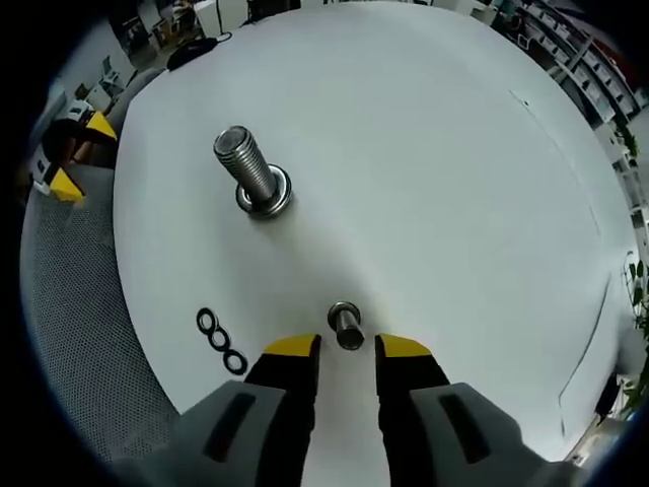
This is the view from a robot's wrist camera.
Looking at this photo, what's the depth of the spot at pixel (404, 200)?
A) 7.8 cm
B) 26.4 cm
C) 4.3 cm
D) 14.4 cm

D

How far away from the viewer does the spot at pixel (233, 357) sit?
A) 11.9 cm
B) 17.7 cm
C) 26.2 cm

A

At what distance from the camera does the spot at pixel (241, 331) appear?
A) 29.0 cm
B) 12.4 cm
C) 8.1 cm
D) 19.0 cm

B

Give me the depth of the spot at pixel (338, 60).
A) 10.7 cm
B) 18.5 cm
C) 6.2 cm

B

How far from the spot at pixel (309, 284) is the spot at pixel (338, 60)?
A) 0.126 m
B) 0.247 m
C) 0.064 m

B

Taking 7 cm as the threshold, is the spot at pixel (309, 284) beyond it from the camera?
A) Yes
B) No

A

